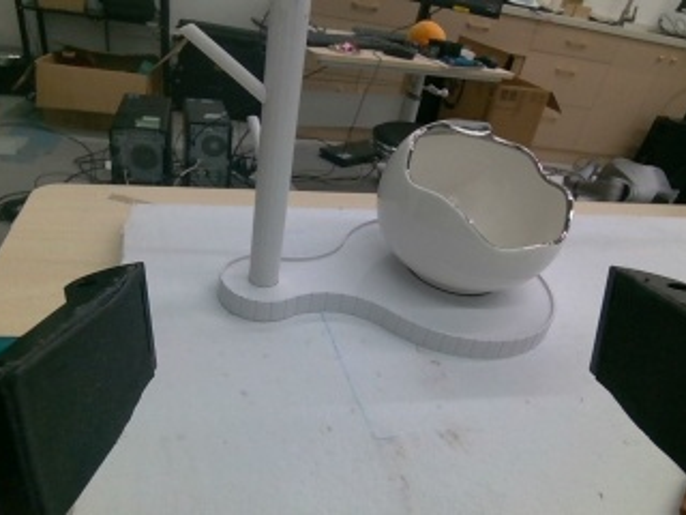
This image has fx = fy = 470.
How much more distant than point [496, 265] is point [389, 82]? Reply in plain English.
Around 197.9 cm, I think.
Estimate how far from the lens point [684, 41] is. Reply in plain English.
Roughly 278.2 cm from the viewpoint.
Tell me if point [249, 86] is beyond 14 cm from the camera.
Yep
How far is point [326, 410] from me, looking through this camera? Reply in plain English.
Somewhere near 24.7 cm.
